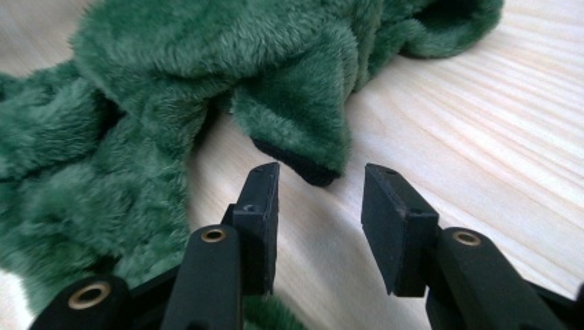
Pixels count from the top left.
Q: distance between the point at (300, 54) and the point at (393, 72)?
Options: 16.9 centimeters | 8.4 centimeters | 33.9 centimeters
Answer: 8.4 centimeters
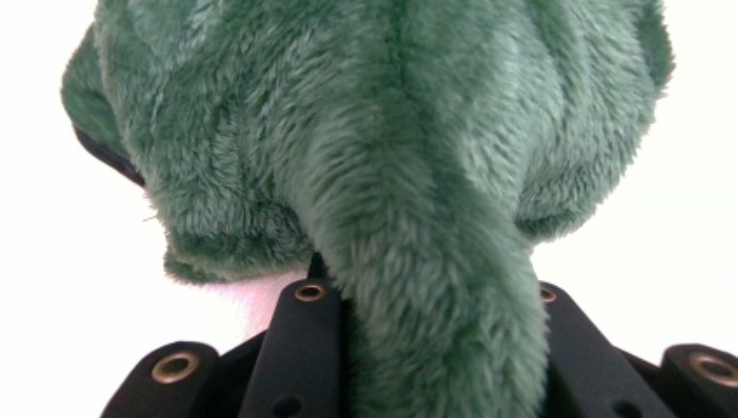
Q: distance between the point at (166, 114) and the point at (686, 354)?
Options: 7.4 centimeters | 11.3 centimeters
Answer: 11.3 centimeters
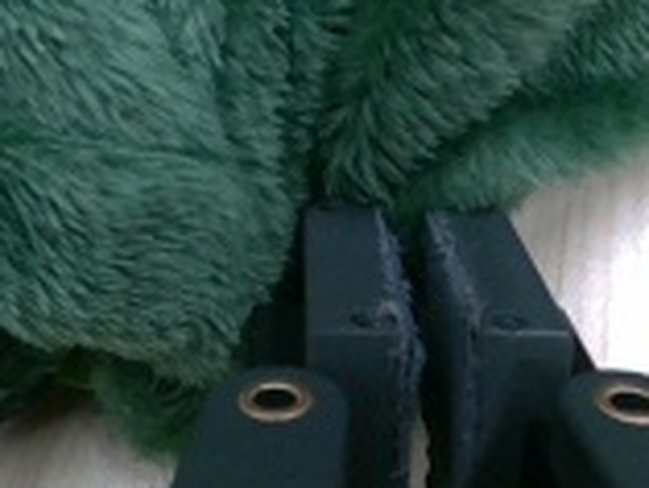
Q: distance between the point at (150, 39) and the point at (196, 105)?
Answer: 1.1 centimeters
